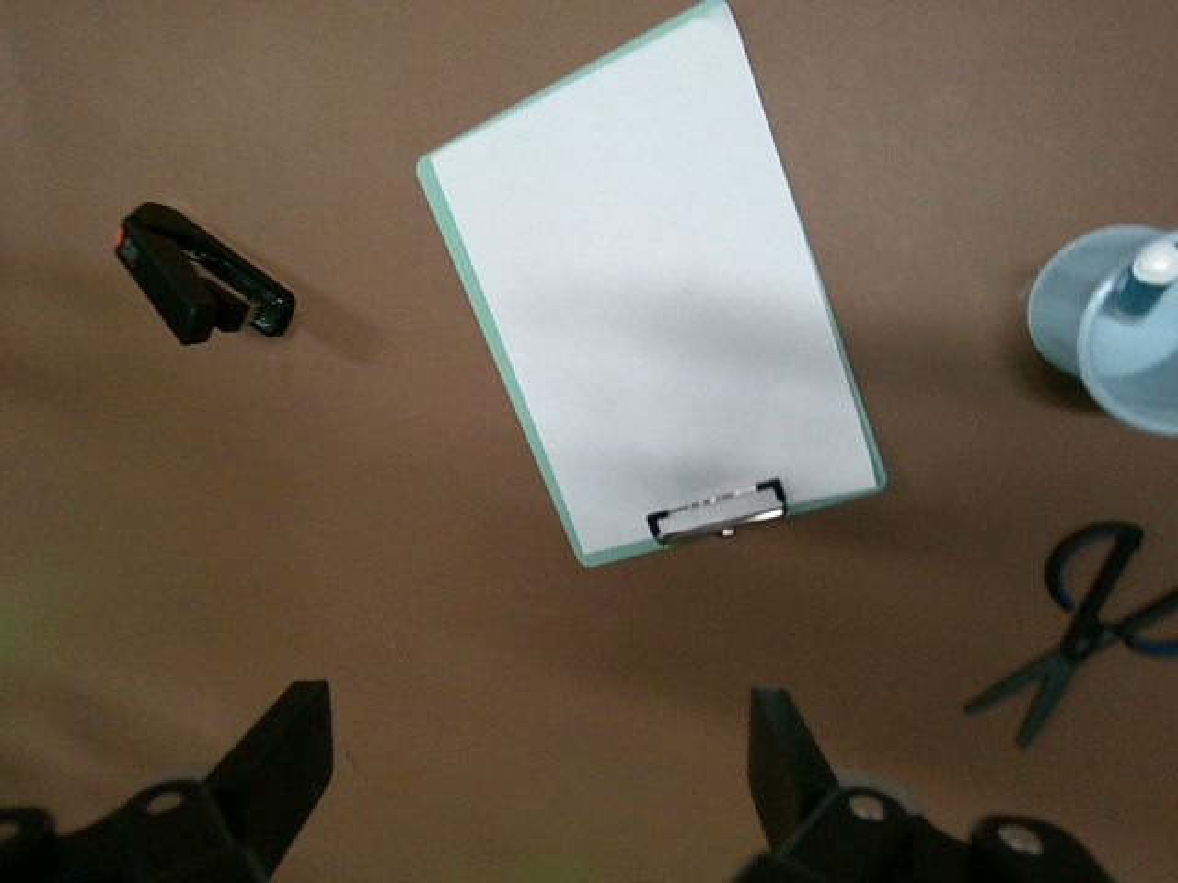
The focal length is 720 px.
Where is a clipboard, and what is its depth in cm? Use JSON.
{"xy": [619, 219], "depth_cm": 44.9}
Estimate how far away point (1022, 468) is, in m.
0.42
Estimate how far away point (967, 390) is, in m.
0.42
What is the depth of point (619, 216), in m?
0.45
